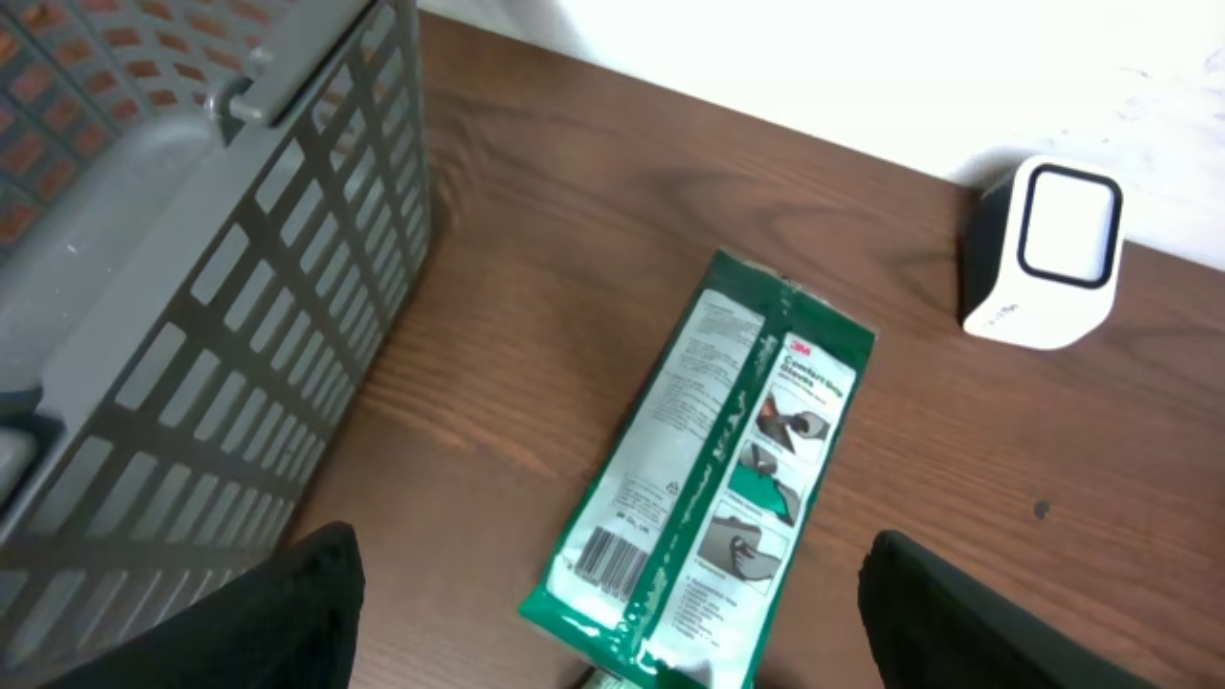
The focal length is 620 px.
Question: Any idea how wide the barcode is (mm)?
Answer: 35 millimeters

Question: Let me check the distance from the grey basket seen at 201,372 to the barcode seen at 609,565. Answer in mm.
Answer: 240 millimeters

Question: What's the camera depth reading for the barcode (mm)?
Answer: 363 millimeters

